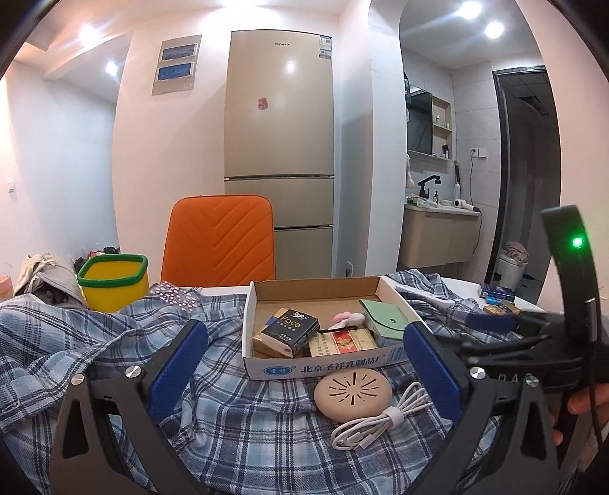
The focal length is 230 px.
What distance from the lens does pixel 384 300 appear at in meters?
0.405

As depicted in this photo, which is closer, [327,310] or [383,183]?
[327,310]

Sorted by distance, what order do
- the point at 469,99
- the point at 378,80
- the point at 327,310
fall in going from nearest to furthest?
the point at 327,310
the point at 378,80
the point at 469,99

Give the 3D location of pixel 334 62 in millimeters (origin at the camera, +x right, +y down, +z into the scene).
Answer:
(236, -1463, 1331)

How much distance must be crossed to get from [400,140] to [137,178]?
1755mm

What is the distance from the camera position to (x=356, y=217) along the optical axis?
1.461 meters

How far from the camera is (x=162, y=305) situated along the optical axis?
13.09 inches

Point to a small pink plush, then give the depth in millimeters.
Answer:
(348, 318), 316 millimeters

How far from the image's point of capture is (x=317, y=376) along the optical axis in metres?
0.253

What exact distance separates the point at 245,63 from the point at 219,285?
1.011 meters

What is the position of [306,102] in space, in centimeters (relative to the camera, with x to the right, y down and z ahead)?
(1.7, -72.5, 95.2)

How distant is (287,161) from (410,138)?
48.70 inches

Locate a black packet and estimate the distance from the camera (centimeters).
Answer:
(293, 329), 27.7 centimeters

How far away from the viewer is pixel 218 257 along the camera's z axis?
65.8 cm

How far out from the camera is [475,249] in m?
1.697

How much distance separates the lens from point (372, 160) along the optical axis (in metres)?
1.202

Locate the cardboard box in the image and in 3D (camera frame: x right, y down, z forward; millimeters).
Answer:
(322,364), at (21, 125, 245)

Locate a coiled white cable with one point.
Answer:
(375, 427)

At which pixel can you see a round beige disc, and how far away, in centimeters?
(352, 392), 20.9 centimeters

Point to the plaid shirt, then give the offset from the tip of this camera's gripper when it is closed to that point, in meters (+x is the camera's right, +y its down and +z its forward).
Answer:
(236,427), offset (-0.066, 0.137, 0.048)

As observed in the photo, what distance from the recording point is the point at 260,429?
18.1 centimetres

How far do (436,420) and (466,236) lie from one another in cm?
180.6

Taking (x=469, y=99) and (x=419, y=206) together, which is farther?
(x=469, y=99)
